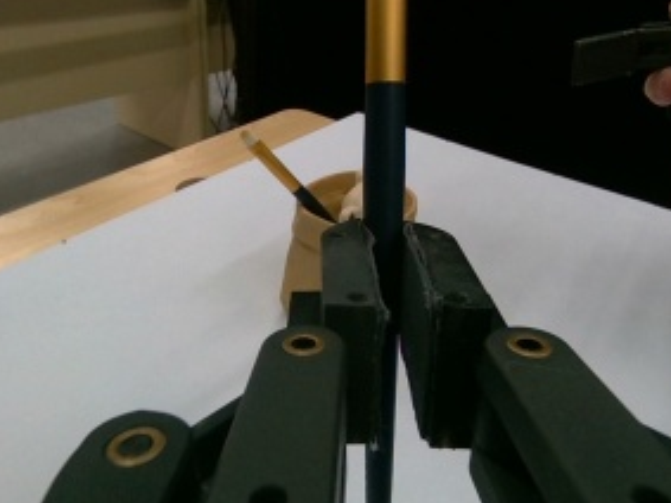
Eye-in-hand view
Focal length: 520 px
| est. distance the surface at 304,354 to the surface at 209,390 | 223 millimetres. |
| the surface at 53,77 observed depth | 1449 millimetres. |
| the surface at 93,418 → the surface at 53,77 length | 1493 millimetres. |
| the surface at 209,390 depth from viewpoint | 273 millimetres. |
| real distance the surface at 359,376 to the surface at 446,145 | 527 millimetres. |
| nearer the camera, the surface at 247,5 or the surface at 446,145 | The surface at 446,145. |
